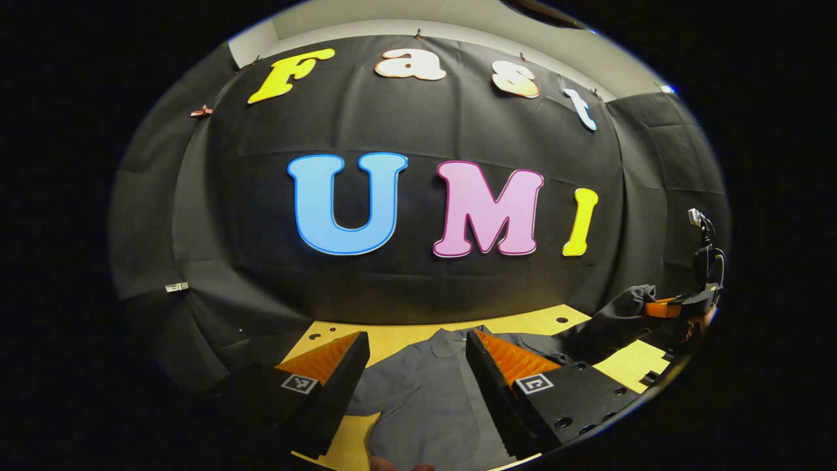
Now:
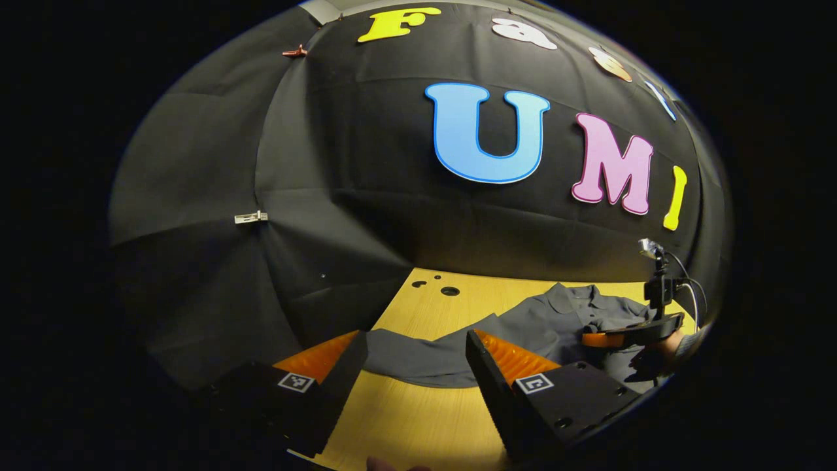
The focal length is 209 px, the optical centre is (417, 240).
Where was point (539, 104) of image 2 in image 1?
[395, 164]
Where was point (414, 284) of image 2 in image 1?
[311, 336]
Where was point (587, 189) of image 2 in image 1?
[450, 245]
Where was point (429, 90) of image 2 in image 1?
[290, 167]
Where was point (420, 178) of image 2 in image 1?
[292, 251]
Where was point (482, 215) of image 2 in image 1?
[350, 279]
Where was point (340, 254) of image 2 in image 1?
[248, 314]
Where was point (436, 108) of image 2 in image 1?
[296, 187]
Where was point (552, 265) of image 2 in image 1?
[436, 311]
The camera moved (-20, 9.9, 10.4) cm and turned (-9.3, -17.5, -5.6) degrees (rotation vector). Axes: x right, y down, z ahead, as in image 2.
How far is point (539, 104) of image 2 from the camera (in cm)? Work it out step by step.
Same point in image 1: (395, 164)
Lens distortion: too large to triangulate
Depth: about 37.2 cm
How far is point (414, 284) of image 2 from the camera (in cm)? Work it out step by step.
Same point in image 1: (311, 336)
Lens distortion: too large to triangulate
Depth: about 61.6 cm
